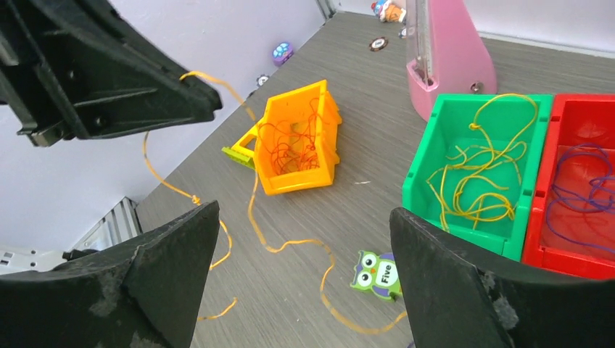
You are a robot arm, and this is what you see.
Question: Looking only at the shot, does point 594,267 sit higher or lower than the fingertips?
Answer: lower

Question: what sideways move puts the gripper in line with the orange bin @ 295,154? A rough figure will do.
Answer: 2 cm left

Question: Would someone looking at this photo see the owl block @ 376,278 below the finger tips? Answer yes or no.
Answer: yes

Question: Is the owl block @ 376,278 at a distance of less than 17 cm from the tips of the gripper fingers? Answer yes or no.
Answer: no

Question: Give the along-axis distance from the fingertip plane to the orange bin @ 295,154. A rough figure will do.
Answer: 31 cm

